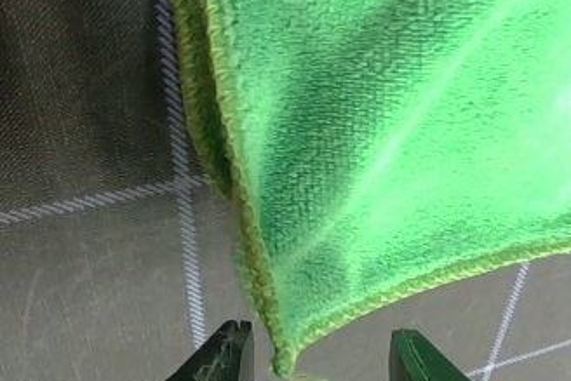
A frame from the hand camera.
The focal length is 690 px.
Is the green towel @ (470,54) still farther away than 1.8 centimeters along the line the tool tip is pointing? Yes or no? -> yes
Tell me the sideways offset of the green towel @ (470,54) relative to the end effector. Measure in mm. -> right 30
